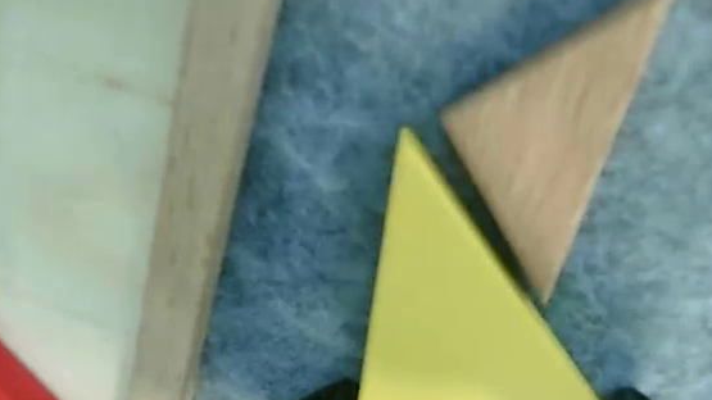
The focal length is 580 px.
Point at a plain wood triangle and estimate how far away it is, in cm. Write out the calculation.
Location: (556, 133)
Edges: (483, 88), (613, 142)
Size in the image = sqrt((613 - 483)^2 + (142 - 88)^2) = 141 px
Physical size: about 1.9 cm
Distance = focal length * physical size / size in the image = 580 * 1.9 / 141 = 7.8 cm
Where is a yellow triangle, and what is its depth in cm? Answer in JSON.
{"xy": [459, 366], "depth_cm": 9.8}
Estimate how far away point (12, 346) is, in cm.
10.7
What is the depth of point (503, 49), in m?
0.083
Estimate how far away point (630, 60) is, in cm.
7.5
